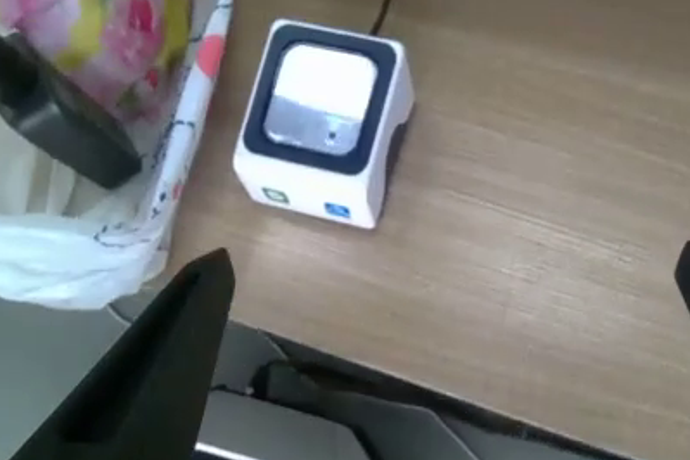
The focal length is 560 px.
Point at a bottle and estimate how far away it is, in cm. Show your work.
Location: (42, 104)
Edge pixels: (7, 123), (54, 70)
Size in pixels = sqrt((54 - 7)^2 + (123 - 70)^2) = 71 px
Real size ≈ 4.3 cm
Depth = focal length * real size / size in pixels = 560 * 4.3 / 71 = 33.9 cm
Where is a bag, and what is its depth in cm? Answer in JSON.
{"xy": [57, 241], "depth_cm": 32.9}
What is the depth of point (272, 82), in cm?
36.6
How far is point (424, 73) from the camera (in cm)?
43.2
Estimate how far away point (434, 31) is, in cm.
44.0
